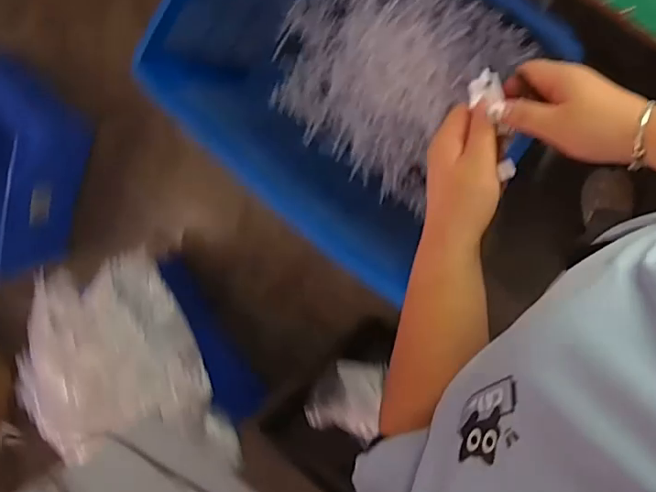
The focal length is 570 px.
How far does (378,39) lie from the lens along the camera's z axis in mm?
1138

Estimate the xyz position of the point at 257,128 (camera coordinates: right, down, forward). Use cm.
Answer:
(-17.3, -26.2, 131.4)

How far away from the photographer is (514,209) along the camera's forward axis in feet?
4.758

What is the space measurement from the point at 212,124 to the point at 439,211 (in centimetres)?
83.2

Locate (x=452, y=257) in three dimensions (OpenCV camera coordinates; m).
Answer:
(0.098, 0.009, 0.442)

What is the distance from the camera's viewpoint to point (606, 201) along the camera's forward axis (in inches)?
46.98

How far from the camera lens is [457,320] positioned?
0.448 m

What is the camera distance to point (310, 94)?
4.921 feet

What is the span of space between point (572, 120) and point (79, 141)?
2.062 metres

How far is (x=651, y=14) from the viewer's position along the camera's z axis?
524 millimetres

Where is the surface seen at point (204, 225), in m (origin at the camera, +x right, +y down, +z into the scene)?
(-0.417, -0.050, 1.857)

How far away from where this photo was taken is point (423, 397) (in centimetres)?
45.4

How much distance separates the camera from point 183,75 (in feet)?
3.881

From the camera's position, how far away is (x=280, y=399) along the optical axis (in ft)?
5.178
